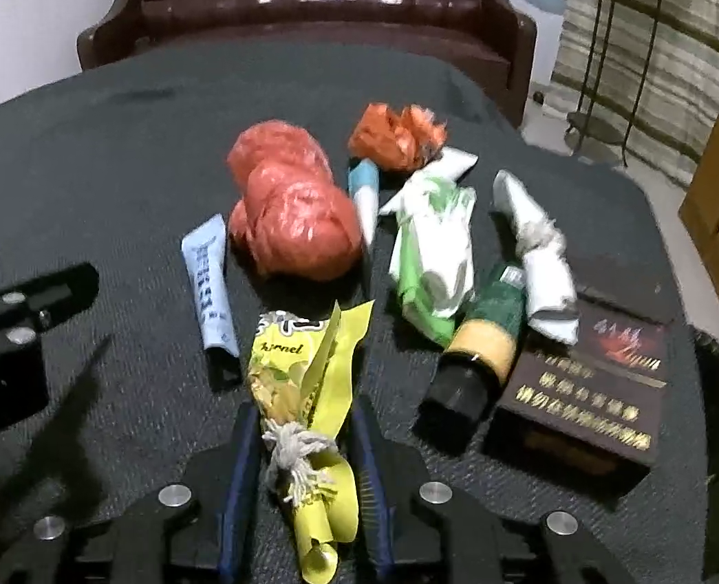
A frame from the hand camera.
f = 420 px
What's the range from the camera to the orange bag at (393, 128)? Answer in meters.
It's roughly 0.218 m from the lens.
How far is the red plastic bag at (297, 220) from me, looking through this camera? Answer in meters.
The red plastic bag at (297, 220) sits about 0.148 m away.
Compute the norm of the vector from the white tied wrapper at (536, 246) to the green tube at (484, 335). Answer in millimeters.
49 mm or so.
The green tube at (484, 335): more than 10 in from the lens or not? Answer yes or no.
No.
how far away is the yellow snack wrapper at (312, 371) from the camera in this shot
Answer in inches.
I'd say 4.6 in.
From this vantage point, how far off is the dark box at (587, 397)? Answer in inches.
Its depth is about 4.4 in.
